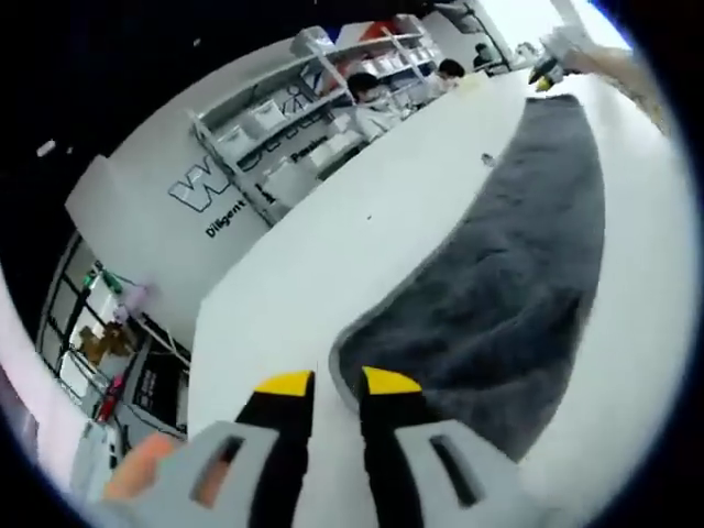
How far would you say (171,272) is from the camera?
1950 mm

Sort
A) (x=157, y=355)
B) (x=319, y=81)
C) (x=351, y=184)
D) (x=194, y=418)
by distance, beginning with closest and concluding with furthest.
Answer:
(x=194, y=418) → (x=351, y=184) → (x=157, y=355) → (x=319, y=81)

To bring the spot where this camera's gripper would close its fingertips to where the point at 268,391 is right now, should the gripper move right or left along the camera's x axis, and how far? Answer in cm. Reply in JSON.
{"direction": "left", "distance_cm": 3.0}

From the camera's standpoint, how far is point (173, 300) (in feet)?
6.45

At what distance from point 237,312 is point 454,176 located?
21.41 inches

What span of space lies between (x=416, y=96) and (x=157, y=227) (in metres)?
3.69

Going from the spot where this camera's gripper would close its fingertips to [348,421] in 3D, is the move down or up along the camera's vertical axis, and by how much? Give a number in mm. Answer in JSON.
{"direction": "down", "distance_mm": 83}

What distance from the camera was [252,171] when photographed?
2.36m

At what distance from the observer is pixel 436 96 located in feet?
6.68

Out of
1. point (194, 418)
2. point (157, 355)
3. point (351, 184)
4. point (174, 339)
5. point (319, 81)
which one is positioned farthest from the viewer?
point (319, 81)

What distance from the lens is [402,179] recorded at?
0.48 metres

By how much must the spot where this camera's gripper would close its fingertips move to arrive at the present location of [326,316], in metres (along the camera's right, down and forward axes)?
(-0.025, 0.015, 0.170)

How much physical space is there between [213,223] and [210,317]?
200.2 centimetres

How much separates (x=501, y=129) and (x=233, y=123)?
2.76 meters

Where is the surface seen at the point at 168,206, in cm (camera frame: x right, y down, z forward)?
(-191.8, -63.2, 188.2)

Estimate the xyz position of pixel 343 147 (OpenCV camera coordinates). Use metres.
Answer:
(-0.041, -1.195, 2.157)

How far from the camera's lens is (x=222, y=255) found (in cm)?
232.2

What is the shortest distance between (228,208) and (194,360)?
7.293 ft

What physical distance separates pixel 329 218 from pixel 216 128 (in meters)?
2.50

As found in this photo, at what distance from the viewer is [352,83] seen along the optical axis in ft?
4.99

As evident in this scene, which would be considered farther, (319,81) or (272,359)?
(319,81)

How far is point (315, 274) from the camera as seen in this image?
0.40m

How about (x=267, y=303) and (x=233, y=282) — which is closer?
(x=267, y=303)

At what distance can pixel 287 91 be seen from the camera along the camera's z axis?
7.889 ft

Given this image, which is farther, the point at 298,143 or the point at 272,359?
the point at 298,143

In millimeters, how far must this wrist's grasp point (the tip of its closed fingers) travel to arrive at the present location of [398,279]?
153

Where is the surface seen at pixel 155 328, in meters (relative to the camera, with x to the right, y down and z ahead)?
(-1.995, 0.655, 1.724)
